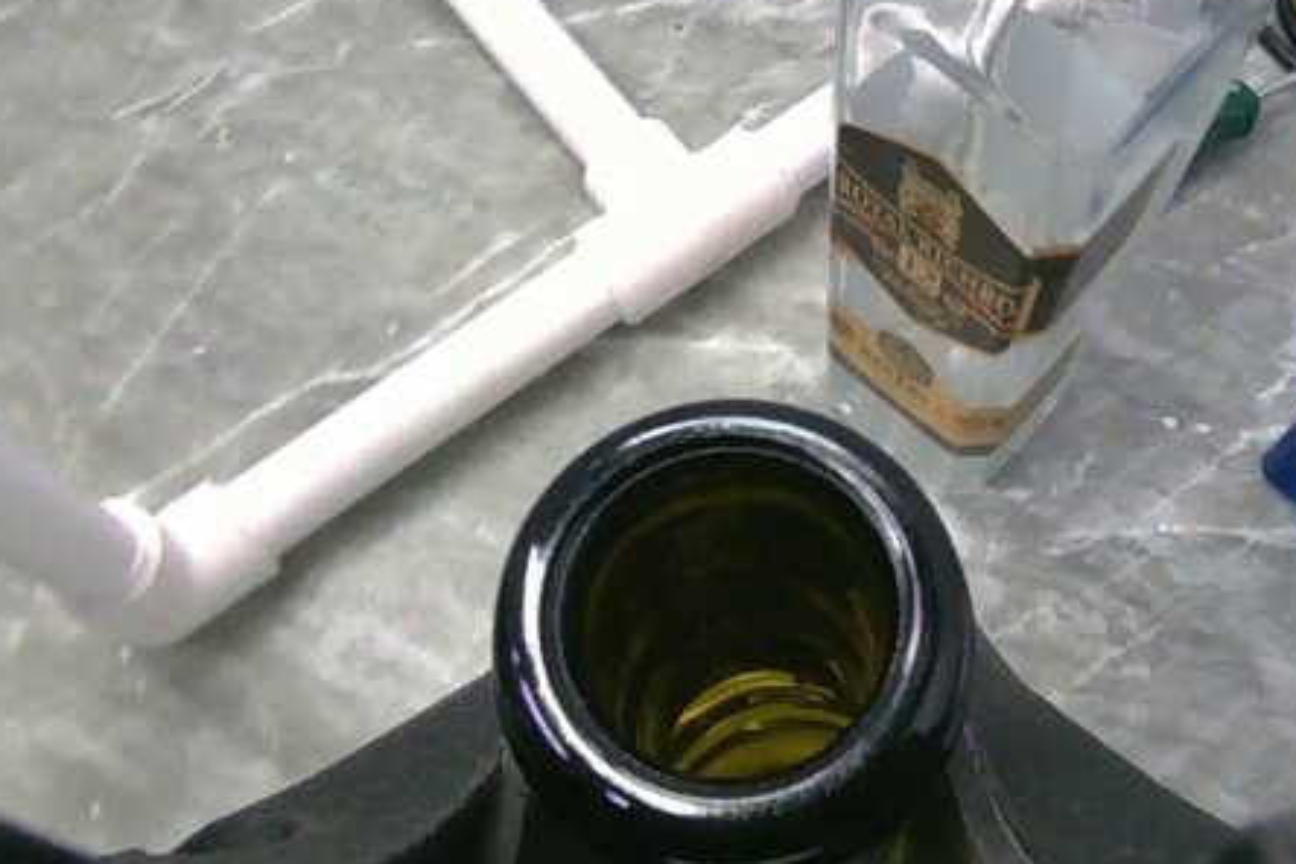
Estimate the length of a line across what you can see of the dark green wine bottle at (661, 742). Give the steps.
Real size ~ 3.3 cm
Edge pixels: (504, 719), (931, 784)
Apparent size = sqrt((931 - 504)**2 + (784 - 719)**2) = 432 px
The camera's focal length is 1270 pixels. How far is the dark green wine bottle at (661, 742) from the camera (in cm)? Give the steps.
Distance = focal length * real size / apparent size = 1270 * 3.3 / 432 = 9.7 cm
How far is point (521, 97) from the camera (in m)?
0.45
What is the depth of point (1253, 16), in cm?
23.1
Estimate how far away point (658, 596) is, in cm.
12.1
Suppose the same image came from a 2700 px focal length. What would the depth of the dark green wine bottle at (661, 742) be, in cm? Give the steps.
Distance = focal length * real size / apparent size = 2700 * 3.3 / 432 = 20.6 cm
